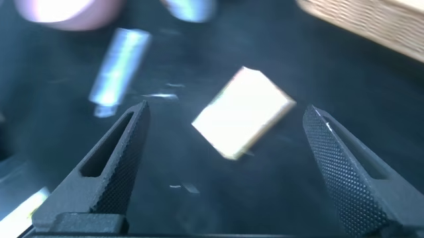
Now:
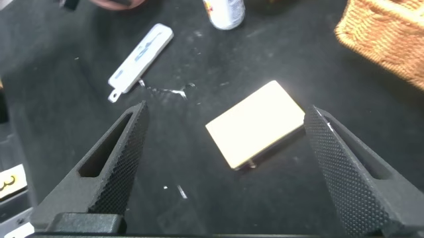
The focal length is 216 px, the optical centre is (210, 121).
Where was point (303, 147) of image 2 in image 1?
[294, 128]
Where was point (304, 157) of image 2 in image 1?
[296, 137]
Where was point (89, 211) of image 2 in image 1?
on the gripper
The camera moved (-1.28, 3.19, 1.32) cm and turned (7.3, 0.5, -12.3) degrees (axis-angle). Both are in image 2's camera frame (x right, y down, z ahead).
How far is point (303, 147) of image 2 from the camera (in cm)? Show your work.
Match in image 1: (294, 128)
Lens distortion: small
Corrected for the turn = (294, 128) rotated by (-7.3, -0.5, 12.3) degrees = (287, 173)
Parallax in y = 173 - 147 = 26 px
Pixels from centre = 173 - 121 = 52 px
Depth = (focal length * move down - pixels from centre * move ahead) / parallax = (216 * 3.19 - 52 * 1.32) / 26 = (689.04 - 68.64) / 26 = 620.4 / 26 = 23.9 cm
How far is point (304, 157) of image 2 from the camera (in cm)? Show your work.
Match in image 1: (296, 137)
Lens distortion: small
Corrected for the turn = (296, 137) rotated by (-7.3, -0.5, 12.3) degrees = (287, 183)
Parallax in y = 183 - 157 = 26 px
Pixels from centre = 183 - 121 = 62 px
Depth = (focal length * move down - pixels from centre * move ahead) / parallax = (216 * 3.19 - 62 * 1.32) / 26 = (689.04 - 81.84) / 26 = 607.2 / 26 = 23.4 cm
